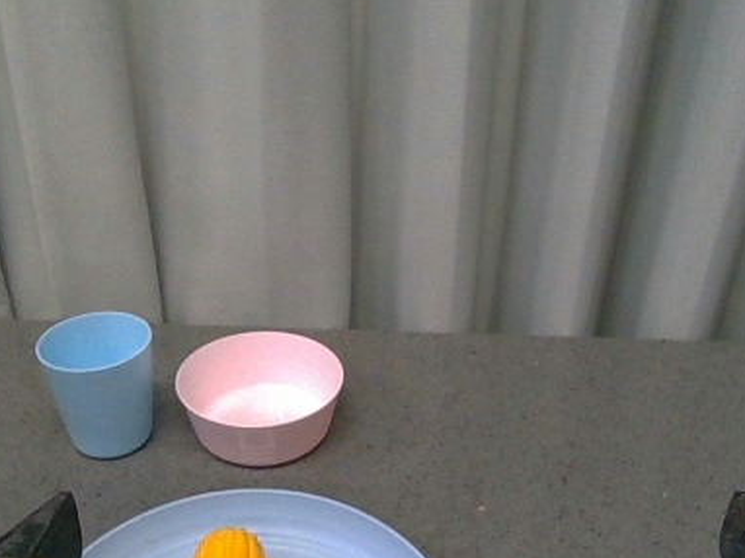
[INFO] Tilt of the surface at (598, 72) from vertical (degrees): 3
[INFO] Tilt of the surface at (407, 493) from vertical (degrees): 90
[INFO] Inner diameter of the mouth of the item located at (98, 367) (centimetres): 7.2
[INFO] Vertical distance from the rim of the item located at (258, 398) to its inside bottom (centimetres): 4.1
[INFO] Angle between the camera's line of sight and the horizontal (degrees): 26
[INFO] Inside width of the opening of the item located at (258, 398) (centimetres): 11.3
